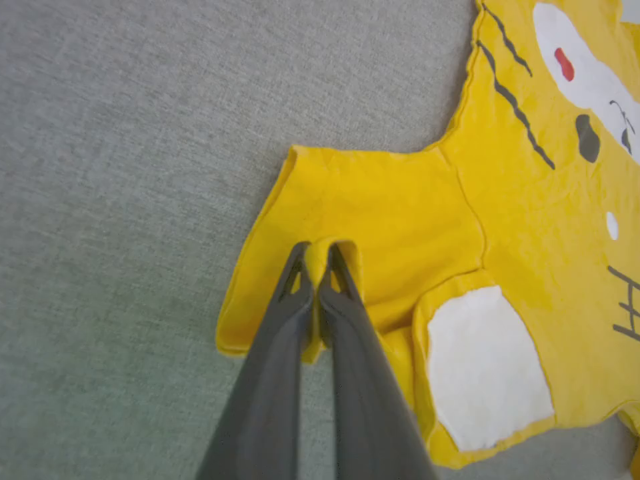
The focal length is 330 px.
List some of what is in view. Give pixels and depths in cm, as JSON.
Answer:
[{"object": "sleeve", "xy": [371, 201], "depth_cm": 12.8}]

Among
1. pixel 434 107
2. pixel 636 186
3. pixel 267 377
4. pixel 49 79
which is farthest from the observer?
pixel 636 186

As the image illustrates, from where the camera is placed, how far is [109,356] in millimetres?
98

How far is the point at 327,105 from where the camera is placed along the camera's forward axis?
0.425 ft

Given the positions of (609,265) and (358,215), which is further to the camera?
(609,265)

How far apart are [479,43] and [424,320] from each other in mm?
145

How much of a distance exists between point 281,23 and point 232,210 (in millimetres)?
77

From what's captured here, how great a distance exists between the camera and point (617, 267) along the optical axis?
0.219 m

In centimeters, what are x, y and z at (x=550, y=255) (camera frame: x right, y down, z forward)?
(12.5, 0.8, 18.1)

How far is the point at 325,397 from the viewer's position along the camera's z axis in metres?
0.131

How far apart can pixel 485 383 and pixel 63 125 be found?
182 millimetres

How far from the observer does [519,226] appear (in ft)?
0.560

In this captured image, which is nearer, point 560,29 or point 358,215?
point 358,215

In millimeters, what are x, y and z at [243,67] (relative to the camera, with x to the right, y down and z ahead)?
(-28, -64, 115)

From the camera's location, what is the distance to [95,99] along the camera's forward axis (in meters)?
0.095

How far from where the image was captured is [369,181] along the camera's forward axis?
12.8 centimetres

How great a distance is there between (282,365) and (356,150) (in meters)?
0.096

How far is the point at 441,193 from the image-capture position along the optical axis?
5.69 inches
